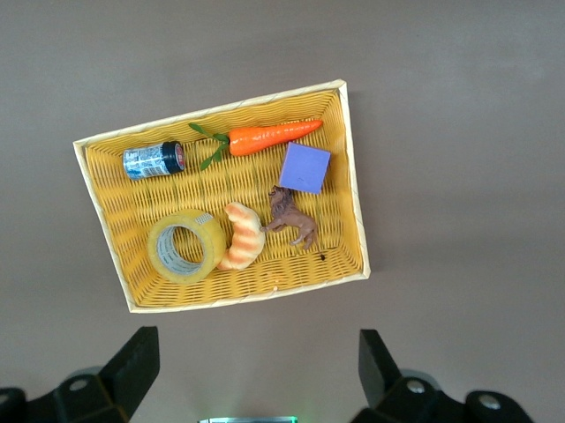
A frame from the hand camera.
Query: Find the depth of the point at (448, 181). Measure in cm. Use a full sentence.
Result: In this image, the depth of the point at (448, 181) is roughly 54.4 cm.
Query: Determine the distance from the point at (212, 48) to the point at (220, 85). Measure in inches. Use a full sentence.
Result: The direct distance between the point at (212, 48) and the point at (220, 85) works out to 2.2 in.
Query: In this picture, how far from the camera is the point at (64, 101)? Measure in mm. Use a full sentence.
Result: In this image, the depth of the point at (64, 101) is roughly 531 mm.
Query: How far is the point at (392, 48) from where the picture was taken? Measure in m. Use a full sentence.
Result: The point at (392, 48) appears at a camera distance of 0.503 m.
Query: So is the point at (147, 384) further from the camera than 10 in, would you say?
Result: No
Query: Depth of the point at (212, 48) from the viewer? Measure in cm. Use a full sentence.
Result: Measured from the camera, the point at (212, 48) is 50.8 cm away.
